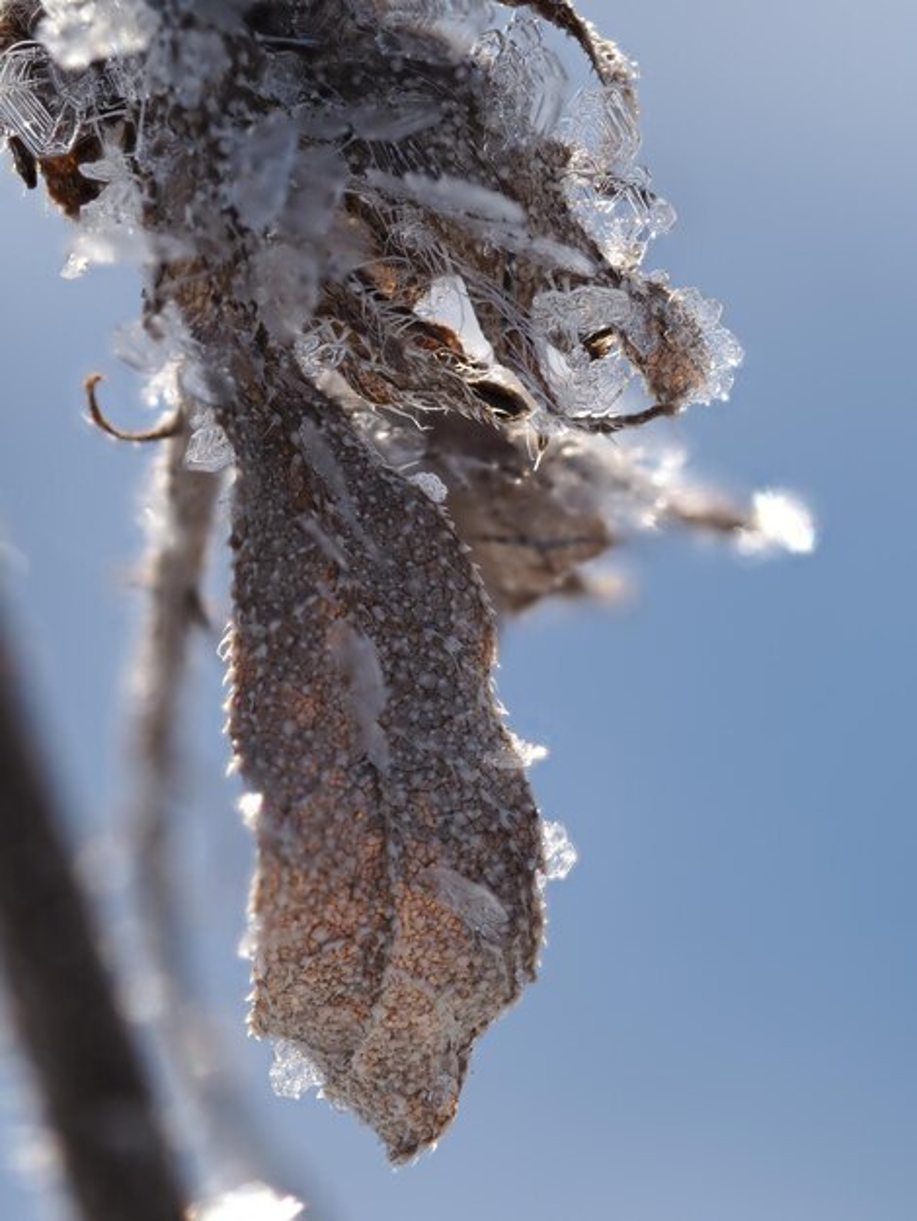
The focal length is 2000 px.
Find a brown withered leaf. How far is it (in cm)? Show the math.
Pixel: (373, 773)
Edge pixels: (320, 398), (420, 1147)
Size in pixels = √((420 - 320)² + (1147 - 398)²) = 756 px
Real size ≈ 2.0 cm
Distance from the camera = focal length · real size / size in pixels = 2000 · 2.0 / 756 = 5.3 cm
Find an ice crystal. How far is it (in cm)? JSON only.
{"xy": [521, 80], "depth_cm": 5.4}
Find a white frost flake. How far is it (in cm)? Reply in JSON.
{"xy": [361, 687], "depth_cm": 5.2}
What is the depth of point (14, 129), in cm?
5.3
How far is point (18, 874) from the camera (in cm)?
2.9
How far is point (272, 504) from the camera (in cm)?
5.2
